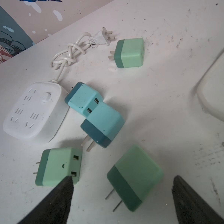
1. Check whether the end effector's approach axis comes within 40 millimetres of the green plug at (135, 178).
yes
2. Say whether the arm needs to shift left or right to align with the white socket block at (33, 110).
left
3. Tool tip moves 8 millimetres along its heading. Still short of the green plug at (135, 178) afterwards?
yes
4. Tool tip moves 80 millimetres along its heading. Still short of the white socket block at (33, 110) afterwards?
yes
